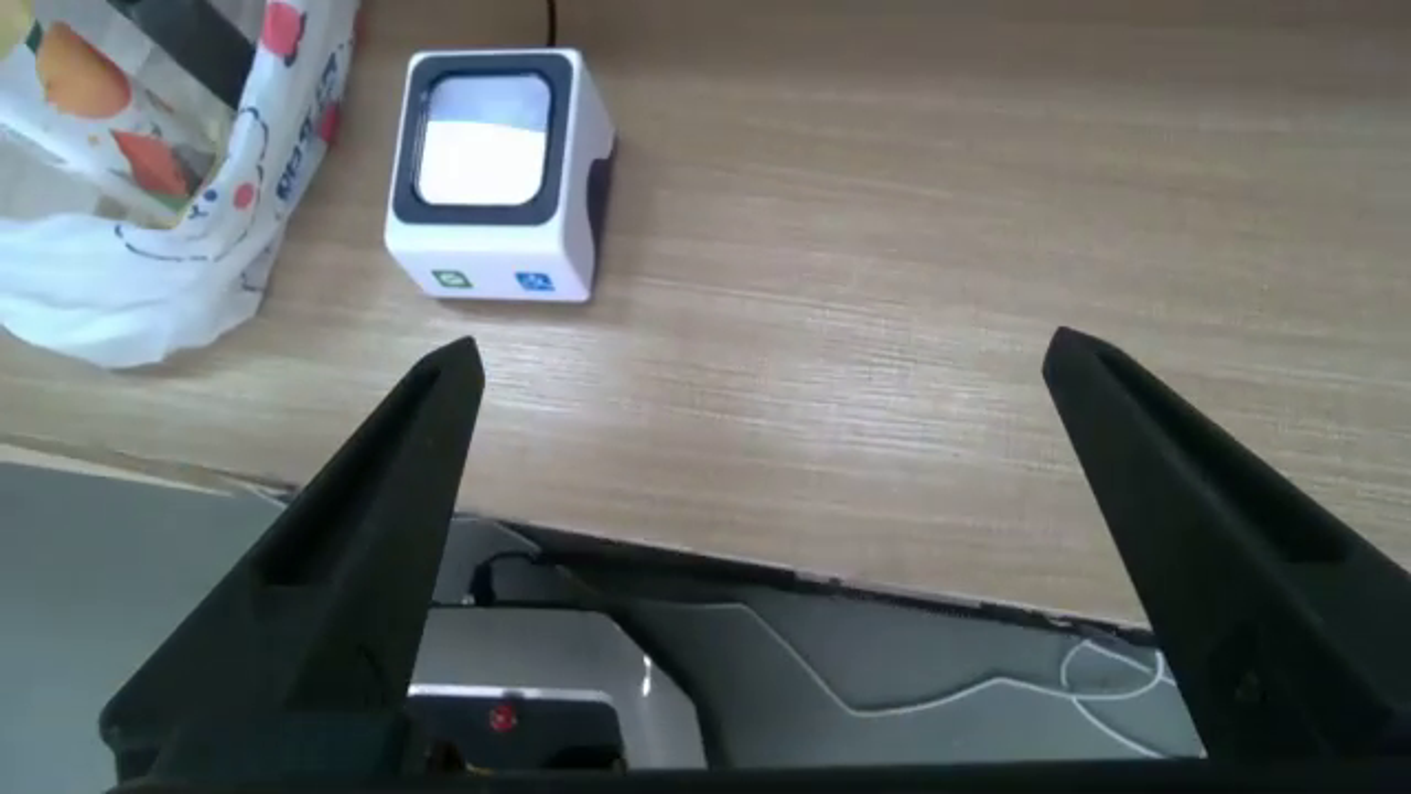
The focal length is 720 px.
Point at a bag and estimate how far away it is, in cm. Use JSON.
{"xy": [124, 294], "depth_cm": 36.4}
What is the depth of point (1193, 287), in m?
0.364
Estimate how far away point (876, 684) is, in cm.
112.1
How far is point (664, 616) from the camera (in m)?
1.167
